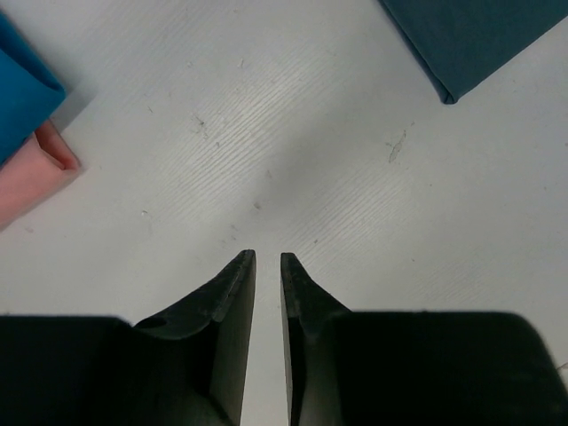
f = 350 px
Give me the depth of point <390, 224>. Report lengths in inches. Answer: 12.4 inches
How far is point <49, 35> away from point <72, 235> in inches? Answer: 6.7 inches
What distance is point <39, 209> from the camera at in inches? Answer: 12.5 inches
